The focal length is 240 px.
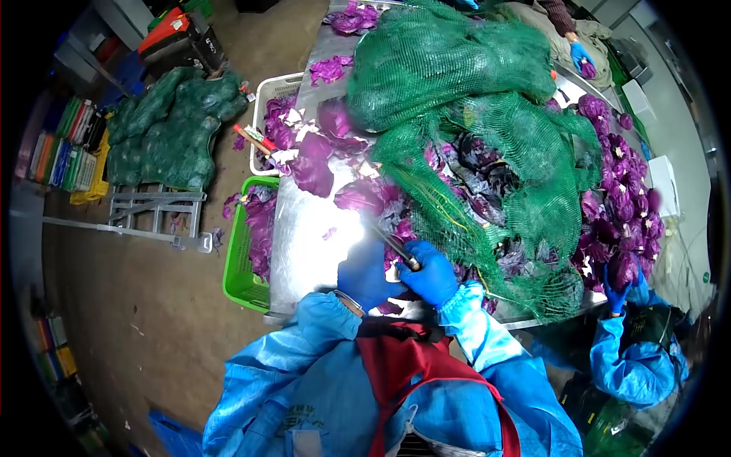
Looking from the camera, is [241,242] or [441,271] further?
[241,242]

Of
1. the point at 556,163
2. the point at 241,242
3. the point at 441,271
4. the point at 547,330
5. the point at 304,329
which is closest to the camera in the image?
the point at 304,329

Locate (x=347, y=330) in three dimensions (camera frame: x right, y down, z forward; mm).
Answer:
(-29, 146, 322)

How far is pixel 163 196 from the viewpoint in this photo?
920 millimetres

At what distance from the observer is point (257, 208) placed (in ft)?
3.285

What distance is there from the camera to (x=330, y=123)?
47.2cm

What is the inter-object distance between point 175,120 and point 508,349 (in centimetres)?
173.8

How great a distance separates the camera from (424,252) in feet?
1.228

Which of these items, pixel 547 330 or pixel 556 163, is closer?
pixel 556 163

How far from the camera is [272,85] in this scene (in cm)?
103.3

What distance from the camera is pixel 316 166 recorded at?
0.503 metres

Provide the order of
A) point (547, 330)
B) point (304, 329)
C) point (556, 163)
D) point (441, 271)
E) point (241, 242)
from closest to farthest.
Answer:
1. point (304, 329)
2. point (441, 271)
3. point (556, 163)
4. point (547, 330)
5. point (241, 242)

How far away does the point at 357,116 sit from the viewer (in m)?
0.451

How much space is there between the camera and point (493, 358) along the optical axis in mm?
292

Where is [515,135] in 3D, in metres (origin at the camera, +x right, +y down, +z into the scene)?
(0.347, -0.225, 0.442)

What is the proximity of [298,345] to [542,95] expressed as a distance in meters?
0.802

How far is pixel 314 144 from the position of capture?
0.474 m

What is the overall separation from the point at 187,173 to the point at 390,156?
42.47 inches

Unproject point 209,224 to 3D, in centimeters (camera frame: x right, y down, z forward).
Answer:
(-92.1, -3.2, 114.3)

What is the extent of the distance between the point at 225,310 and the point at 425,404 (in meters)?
1.302

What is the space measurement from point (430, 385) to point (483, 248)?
32.3 cm

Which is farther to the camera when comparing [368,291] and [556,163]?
[556,163]

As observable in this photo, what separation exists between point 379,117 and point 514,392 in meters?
0.541
